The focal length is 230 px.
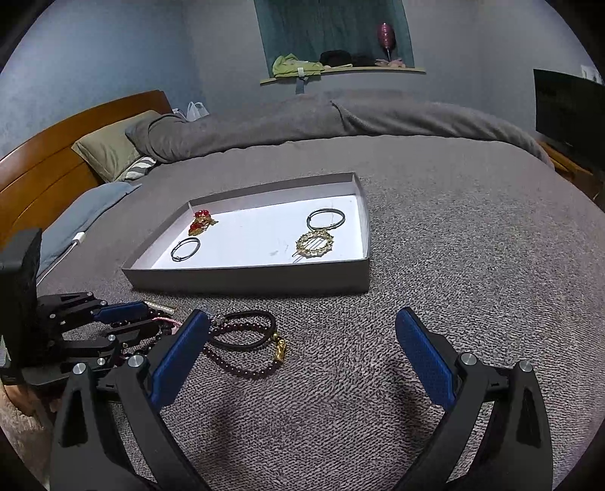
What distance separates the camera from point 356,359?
13.6 cm

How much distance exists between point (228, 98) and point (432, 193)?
2462 millimetres

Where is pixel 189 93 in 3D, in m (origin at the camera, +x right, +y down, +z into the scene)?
(-1.086, -1.521, 1.733)

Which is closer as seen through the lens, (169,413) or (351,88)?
(169,413)

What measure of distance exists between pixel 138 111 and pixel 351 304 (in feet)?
6.030

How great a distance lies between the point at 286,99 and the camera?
3.814 feet

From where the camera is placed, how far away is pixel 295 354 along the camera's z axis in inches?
5.87

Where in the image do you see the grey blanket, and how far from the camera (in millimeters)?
(472, 264), 175 millimeters

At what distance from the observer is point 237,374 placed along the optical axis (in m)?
0.141

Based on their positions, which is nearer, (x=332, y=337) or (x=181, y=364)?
(x=181, y=364)

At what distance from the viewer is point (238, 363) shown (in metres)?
0.151

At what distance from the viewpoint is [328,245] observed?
9.52 inches

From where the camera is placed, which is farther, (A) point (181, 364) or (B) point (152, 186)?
(B) point (152, 186)

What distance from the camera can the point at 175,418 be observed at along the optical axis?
0.368 feet

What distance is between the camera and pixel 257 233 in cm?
30.0

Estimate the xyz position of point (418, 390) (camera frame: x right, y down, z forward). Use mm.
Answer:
(72, 86, 107)

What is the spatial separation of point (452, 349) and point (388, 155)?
0.494 m

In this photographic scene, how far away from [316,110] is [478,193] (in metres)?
0.630

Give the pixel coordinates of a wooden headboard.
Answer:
[38,162]
